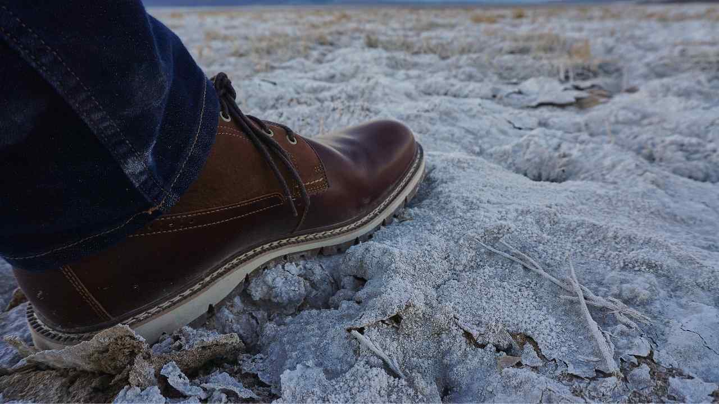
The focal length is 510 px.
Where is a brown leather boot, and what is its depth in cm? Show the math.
Position in the image: (233, 225)
Endpoints: (31, 326), (411, 133)
Apparent size = √((411 − 31)² + (326 − 133)²) = 426 px
Actual size ≈ 28.3 cm
Depth = focal length × actual size / apparent size = 510 × 28.3 / 426 = 33.9 cm
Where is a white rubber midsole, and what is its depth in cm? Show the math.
Position in the image: (237, 276)
Endpoints: (41, 348), (421, 176)
Apparent size = √((421 − 41)² + (348 − 176)²) = 417 px
Actual size ≈ 27.8 cm
Depth = focal length × actual size / apparent size = 510 × 27.8 / 417 = 34.0 cm
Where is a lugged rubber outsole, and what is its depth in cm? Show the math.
Position in the image: (243, 267)
Endpoints: (39, 348), (418, 187)
Apparent size = √((418 − 39)² + (348 − 187)²) = 412 px
Actual size ≈ 28.9 cm
Depth = focal length × actual size / apparent size = 510 × 28.9 / 412 = 35.8 cm
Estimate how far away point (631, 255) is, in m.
0.376
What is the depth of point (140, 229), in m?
0.292
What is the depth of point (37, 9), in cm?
21.9
